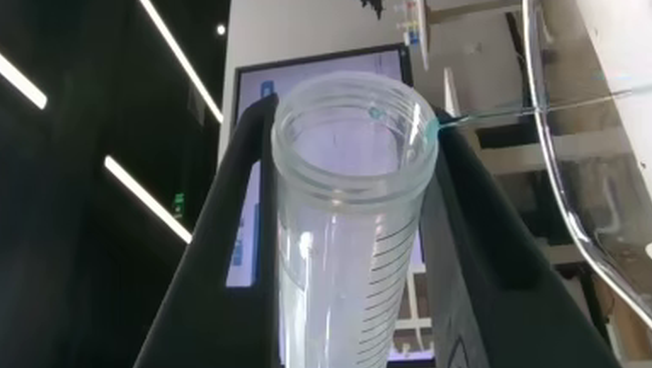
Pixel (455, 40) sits 391.3 centimetres from the camera.
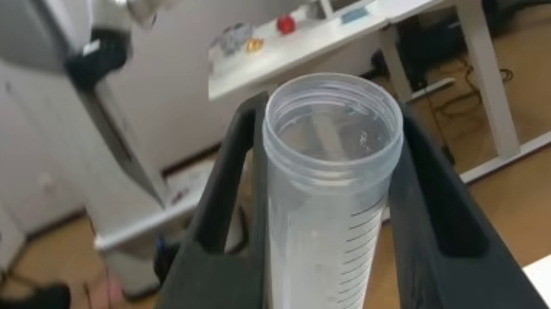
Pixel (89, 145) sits 178.6 centimetres from the camera.
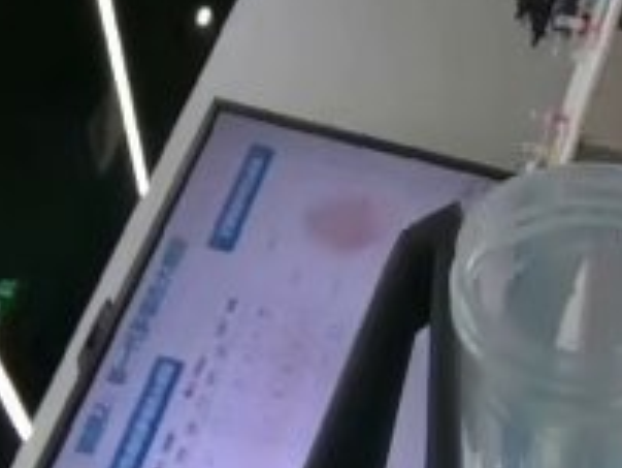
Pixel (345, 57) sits 424.7 centimetres from the camera.
